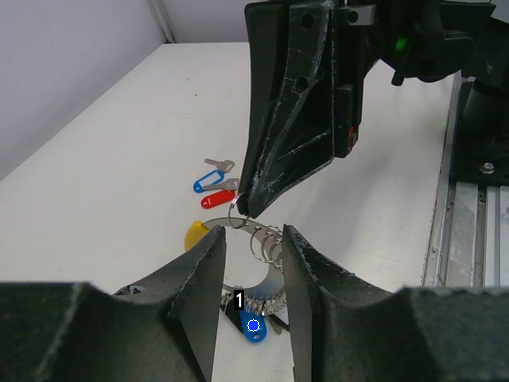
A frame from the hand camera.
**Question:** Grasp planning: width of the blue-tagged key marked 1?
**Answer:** 2.2 centimeters

